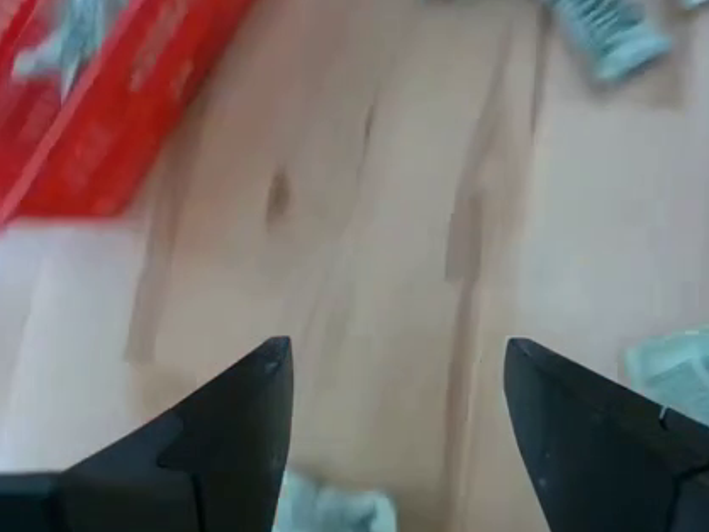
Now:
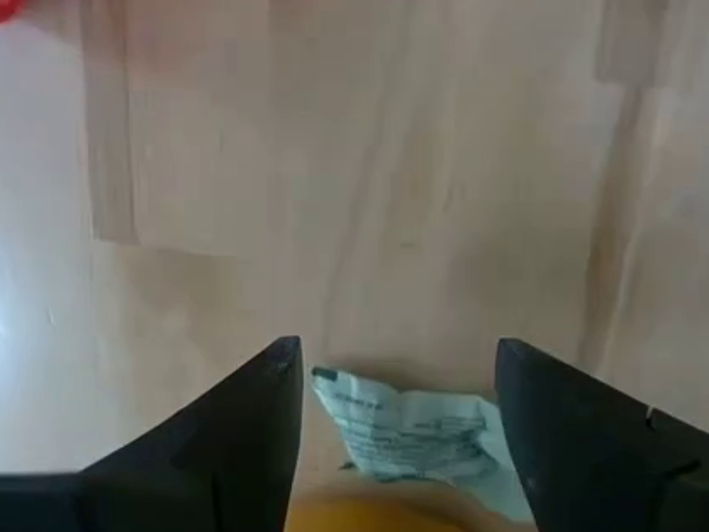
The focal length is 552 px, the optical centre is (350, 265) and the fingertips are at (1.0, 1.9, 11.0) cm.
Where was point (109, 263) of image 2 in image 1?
[127, 378]
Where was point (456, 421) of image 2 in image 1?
[355, 510]
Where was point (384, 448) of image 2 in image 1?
[299, 528]
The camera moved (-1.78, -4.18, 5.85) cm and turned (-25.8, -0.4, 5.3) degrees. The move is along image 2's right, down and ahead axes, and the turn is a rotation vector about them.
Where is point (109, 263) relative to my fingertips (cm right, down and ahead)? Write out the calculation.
In image 1: (127, 378)
Lens distortion: small
Without the rotation = (127, 378) rotated by (25.8, 0.4, -5.3) degrees = (131, 146)
Disparity in y = 146 - 263 = -117 px
Pixels from centre = 146 - 265 = -119 px
Depth = (focal length * move down - pixels from centre * move ahead) / disparity = (552 * (-4.18) - (-119) * 5.85) / (-117) = (-2307.36 - (-696.15)) / (-117) = -1611.21 / (-117) = 13.8 cm
Right of the camera = (x - centre x) * depth / focal length = (109 - 350) * 13.8 / 552 = -6.0 cm
Down from the camera = (y - centre y) * depth / focal length = (263 - 265) * 13.8 / 552 = -0.1 cm
From the fingertips = (right, down, depth) - fingertips = (-6.0, -0.1, 13.8) - (1.0, 1.9, 11.0) = (-7.0, -2.0, 2.8) cm
Would the fingertips close on that exact spot? no
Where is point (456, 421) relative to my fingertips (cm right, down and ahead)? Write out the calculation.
In image 1: (355, 510)
Lens distortion: small
Without the rotation = (355, 510) rotated by (25.8, 0.4, -5.3) degrees = (368, 246)
Disparity in y = 246 - 421 = -175 px
Pixels from centre = 246 - 265 = -19 px
Depth = (focal length * move down - pixels from centre * move ahead) / disparity = (552 * (-4.18) - (-19) * 5.85) / (-175) = (-2307.36 - (-111.15)) / (-175) = -2196.21 / (-175) = 12.5 cm
Right of the camera = (x - centre x) * depth / focal length = (456 - 350) * 12.5 / 552 = 2.4 cm
Down from the camera = (y - centre y) * depth / focal length = (421 - 265) * 12.5 / 552 = 3.5 cm
From the fingertips = (right, down, depth) - fingertips = (2.4, 3.5, 12.5) - (1.0, 1.9, 11.0) = (1.4, 1.6, 1.5) cm
Would the fingertips close on that exact spot? no
